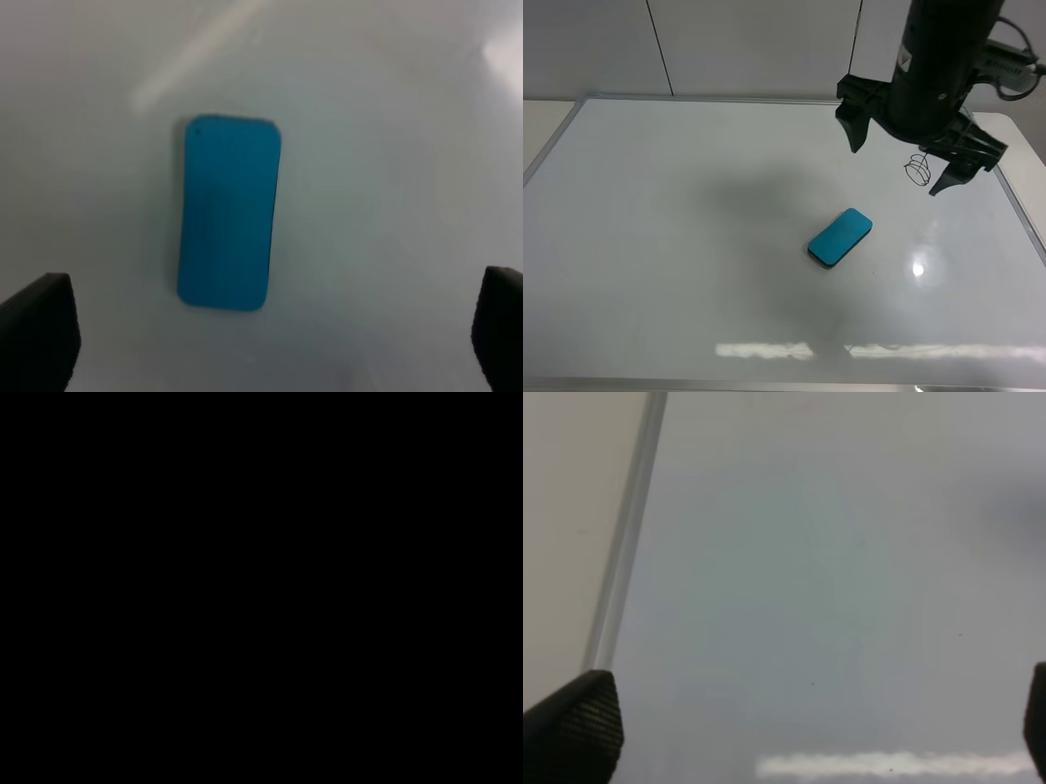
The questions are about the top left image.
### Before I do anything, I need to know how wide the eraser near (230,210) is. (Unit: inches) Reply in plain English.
The physical width of the eraser near (230,210) comes out to 1.8 in.

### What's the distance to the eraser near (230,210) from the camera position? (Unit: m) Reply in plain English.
The camera sees the eraser near (230,210) at a depth of 0.252 m.

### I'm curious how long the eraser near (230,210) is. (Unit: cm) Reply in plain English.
At full length, the eraser near (230,210) measures close to 10.2 cm.

